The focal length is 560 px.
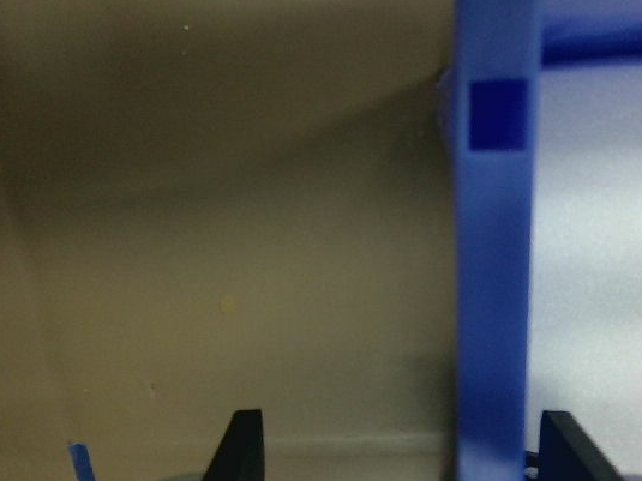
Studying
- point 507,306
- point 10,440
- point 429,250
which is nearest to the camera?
point 507,306

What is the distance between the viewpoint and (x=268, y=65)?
0.22 metres

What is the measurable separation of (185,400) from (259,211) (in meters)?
0.10

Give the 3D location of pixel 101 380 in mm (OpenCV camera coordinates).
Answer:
(-106, 68, 272)

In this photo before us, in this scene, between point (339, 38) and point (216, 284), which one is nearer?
point (339, 38)

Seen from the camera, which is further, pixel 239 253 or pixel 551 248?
pixel 239 253

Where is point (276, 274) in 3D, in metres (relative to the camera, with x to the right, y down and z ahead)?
(-0.019, 0.015, 0.242)

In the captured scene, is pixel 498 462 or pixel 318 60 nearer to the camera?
pixel 498 462

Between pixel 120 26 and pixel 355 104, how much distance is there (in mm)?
100

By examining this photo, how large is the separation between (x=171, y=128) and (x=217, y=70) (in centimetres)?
3.2

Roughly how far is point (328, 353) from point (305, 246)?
0.05 m

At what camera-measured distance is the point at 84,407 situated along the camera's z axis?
0.28m

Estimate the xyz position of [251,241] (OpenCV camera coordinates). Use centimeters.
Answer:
(-3.0, 0.1, 24.1)

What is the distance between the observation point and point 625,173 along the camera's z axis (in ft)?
0.65

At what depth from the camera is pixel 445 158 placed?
0.22 meters

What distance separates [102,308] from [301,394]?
101mm

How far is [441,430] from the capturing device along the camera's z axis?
24.5 cm

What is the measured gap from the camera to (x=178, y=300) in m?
0.25

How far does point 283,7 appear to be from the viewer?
0.22m

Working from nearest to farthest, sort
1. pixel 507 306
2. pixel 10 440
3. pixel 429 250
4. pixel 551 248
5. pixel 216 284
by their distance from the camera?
1. pixel 507 306
2. pixel 551 248
3. pixel 429 250
4. pixel 216 284
5. pixel 10 440

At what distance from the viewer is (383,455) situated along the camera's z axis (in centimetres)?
25.4

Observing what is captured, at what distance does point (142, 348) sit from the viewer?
26.4 centimetres

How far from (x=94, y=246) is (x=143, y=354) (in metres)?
0.06
